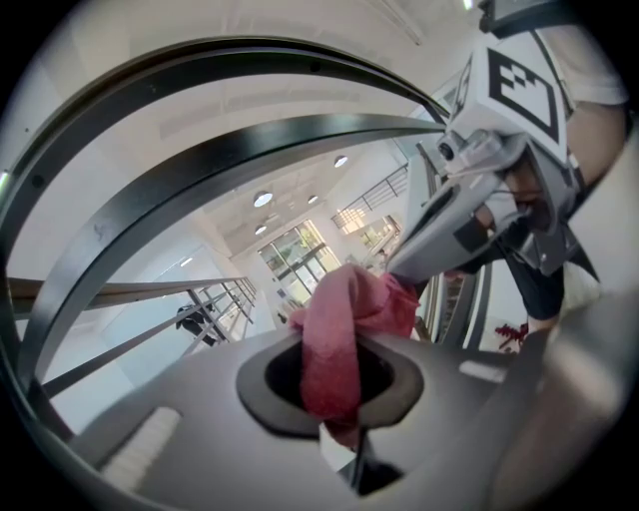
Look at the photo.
Input: Which sits closer to the camera, the point at (450, 235) or the point at (420, 170), in this frame? Answer in JSON.
Output: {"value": "point at (450, 235)"}
Input: Estimate the distance between the camera and the point at (322, 264). (in metres) Answer in JSON.
Output: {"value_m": 7.38}
Input: Estimate the real-world distance between the point at (450, 235) and the point at (415, 181). (in metres) Answer in JSON.
Output: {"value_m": 3.96}
Input: Give me the range from the camera to the point at (415, 181). (in metres) Answer in JSON.
Output: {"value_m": 3.01}
Input: Say whether the point at (441, 301) is located less than 6 m from the camera that shot this. Answer in JSON.
Output: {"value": true}
Input: Ranking the point at (439, 291) and the point at (244, 137) by distance from the camera, which comes out farther? Answer in JSON.
Output: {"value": "point at (439, 291)"}
Input: How much is the distance from the point at (322, 264) to the point at (441, 301) (metres)? Answer in JSON.
Output: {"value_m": 5.42}
